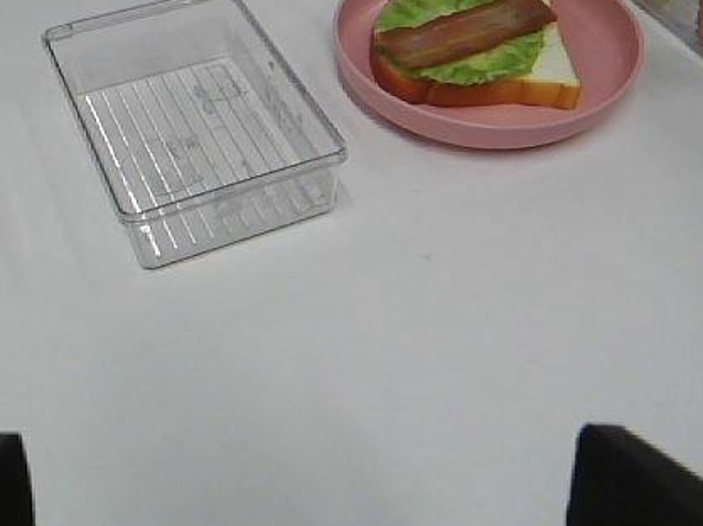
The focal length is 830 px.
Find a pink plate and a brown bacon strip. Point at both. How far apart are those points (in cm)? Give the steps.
Pink plate: at (599, 27), depth ≈ 59.4 cm
Brown bacon strip: at (454, 36), depth ≈ 56.5 cm
Gap across the image ≈ 10.8 cm
Depth gap = 59.4 − 56.5 = 2.9 cm
Total distance = √(gap across the image² + depth gap²) = √(10.8² + 2.9²) = 11.2 cm
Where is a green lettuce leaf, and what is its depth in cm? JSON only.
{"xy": [513, 59], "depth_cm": 55.3}
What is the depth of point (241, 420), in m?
0.408
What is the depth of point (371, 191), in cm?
51.4
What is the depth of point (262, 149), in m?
0.538
